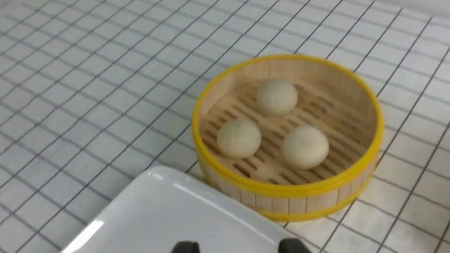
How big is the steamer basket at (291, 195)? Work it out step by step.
Physical size ≈ 20.4 cm
Edges: (193, 138), (381, 138)
Size in the image = 381 - 193 = 188 px
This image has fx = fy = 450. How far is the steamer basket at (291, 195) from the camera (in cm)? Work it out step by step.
Depth = focal length · physical size / size in the image = 450 · 20.4 / 188 = 48.8 cm
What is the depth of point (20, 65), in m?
0.76
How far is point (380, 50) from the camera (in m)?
0.66
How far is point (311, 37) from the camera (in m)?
0.70
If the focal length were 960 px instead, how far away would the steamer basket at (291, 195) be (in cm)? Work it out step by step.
Depth = focal length · physical size / size in the image = 960 · 20.4 / 188 = 104.2 cm
